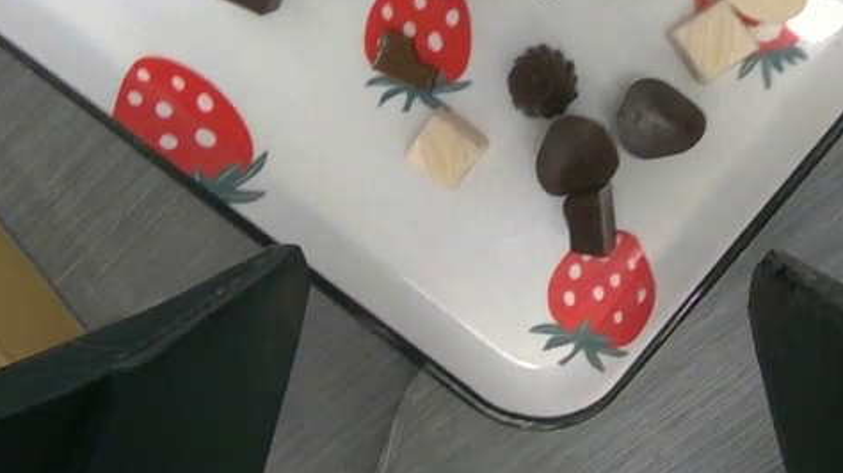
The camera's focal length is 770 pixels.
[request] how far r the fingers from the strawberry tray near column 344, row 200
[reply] About 20.6 cm straight-line.
